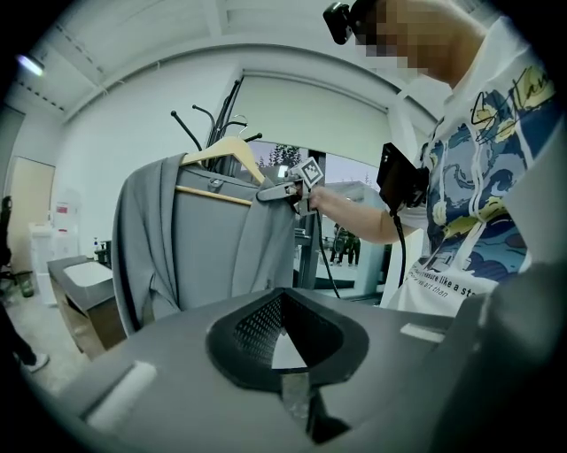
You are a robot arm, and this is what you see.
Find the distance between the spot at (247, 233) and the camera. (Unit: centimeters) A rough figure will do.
36 centimeters
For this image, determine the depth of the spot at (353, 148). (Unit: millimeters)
918 millimeters
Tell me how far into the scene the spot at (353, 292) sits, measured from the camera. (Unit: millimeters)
1240 millimeters
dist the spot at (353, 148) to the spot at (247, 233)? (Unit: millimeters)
1079 millimeters
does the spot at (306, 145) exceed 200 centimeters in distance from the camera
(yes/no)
no
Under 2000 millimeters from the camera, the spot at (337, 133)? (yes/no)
yes
